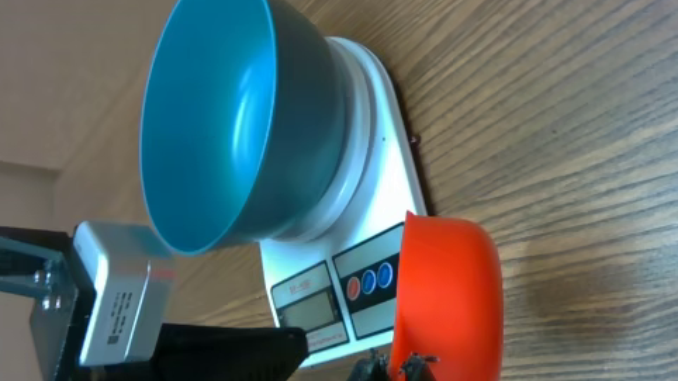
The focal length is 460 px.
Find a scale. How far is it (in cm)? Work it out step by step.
Pixel: (331, 260)
Endpoints: (306, 365), (385, 68)
Size in pixels = √((385 − 306)² + (365 − 68)²) = 307 px
Real size ≈ 20.8 cm
Distance from the camera = focal length × real size ÷ size in pixels = 460 × 20.8 ÷ 307 = 31.2 cm
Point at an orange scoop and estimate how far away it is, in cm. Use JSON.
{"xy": [450, 312], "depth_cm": 12.0}
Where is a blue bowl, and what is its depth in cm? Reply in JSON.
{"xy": [244, 106], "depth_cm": 33.7}
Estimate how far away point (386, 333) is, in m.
0.273
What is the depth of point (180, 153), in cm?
32.8
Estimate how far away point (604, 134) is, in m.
0.215
